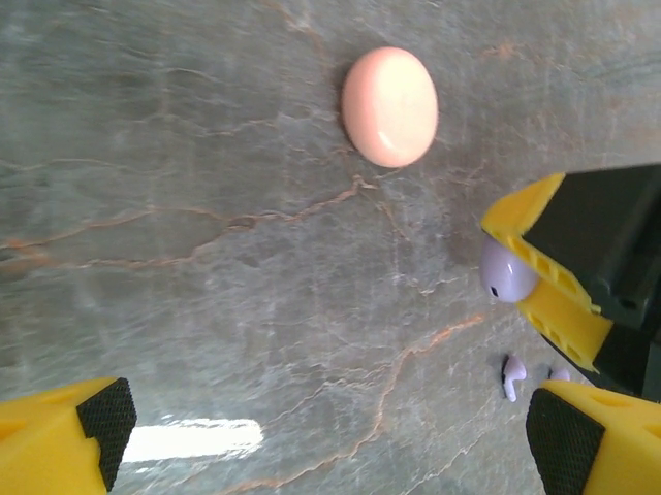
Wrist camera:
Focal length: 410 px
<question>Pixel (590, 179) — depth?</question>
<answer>16.3 cm</answer>
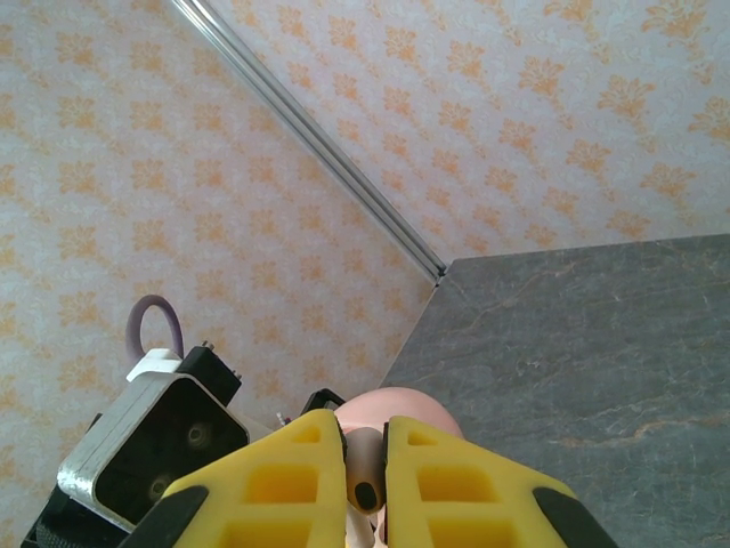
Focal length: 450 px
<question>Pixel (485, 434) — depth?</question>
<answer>59.1 cm</answer>
